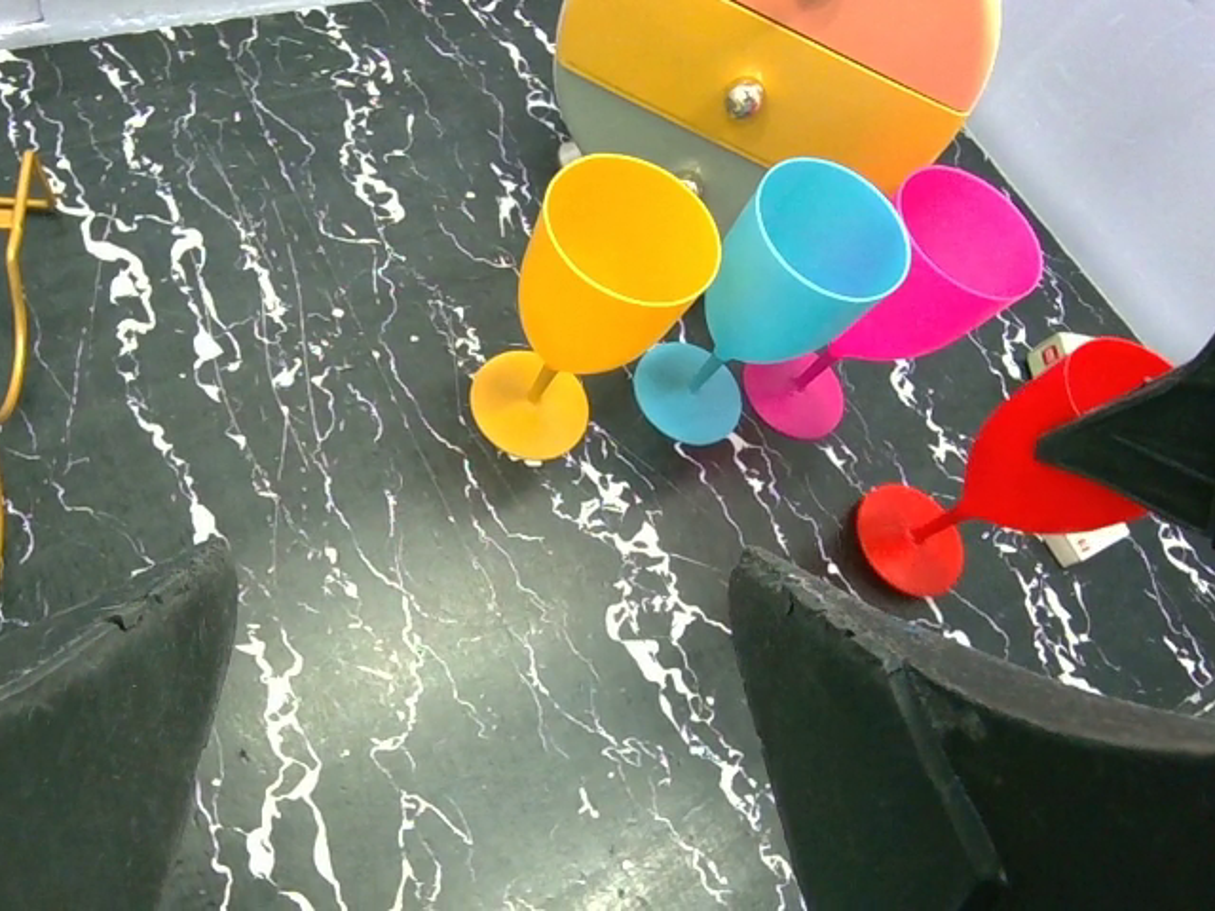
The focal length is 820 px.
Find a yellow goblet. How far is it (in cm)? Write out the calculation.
Pixel: (623, 251)
Opposite edges: (525, 260), (639, 355)
Size in pixels = sqrt((639 - 525)**2 + (355 - 260)**2) = 148 px
Physical size ~ 6.8 cm
Distance = focal length * physical size / size in pixels = 820 * 6.8 / 148 = 37.7 cm
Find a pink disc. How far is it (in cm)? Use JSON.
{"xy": [802, 412], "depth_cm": 54.8}
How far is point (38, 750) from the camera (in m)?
0.085
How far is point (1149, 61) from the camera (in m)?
0.632
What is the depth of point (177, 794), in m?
0.122
